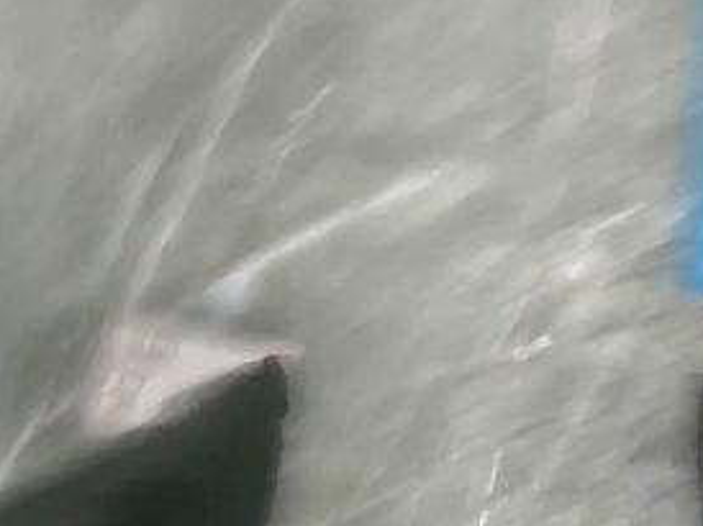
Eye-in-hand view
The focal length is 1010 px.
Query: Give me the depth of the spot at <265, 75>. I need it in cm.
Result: approx. 30.1 centimeters
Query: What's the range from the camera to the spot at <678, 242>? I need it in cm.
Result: approx. 39.9 centimeters
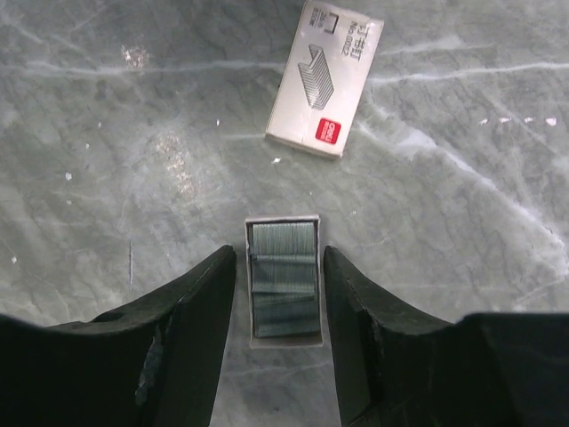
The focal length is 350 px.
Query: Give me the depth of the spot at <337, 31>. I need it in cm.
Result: approx. 13.0 centimeters
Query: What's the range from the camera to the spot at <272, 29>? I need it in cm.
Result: approx. 14.5 centimeters
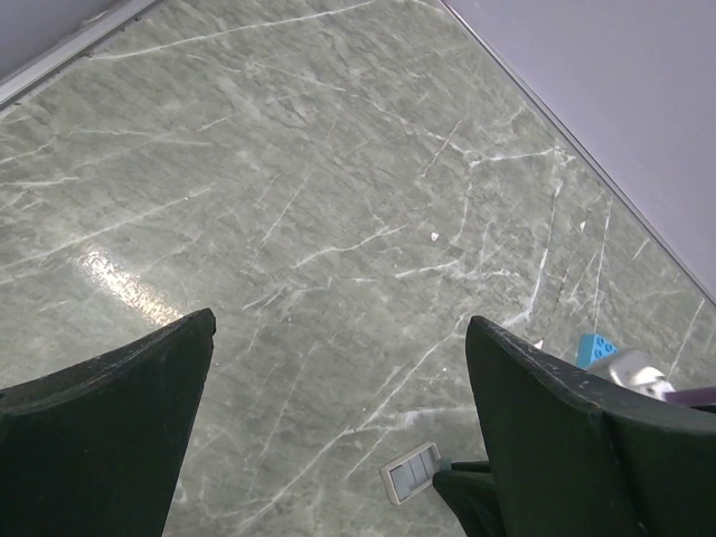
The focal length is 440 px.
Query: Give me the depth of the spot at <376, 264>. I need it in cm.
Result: approx. 41.6 centimeters
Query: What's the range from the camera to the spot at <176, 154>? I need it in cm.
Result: approx. 35.1 centimeters
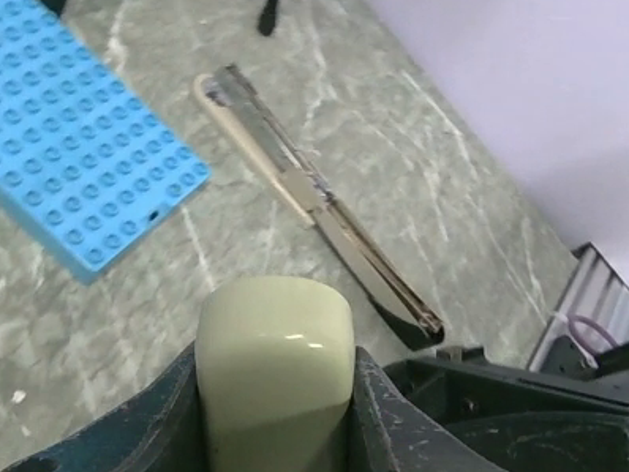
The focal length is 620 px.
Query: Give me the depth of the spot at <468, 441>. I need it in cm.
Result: approx. 17.2 centimeters
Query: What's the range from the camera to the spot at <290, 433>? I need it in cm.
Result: approx. 11.3 centimeters
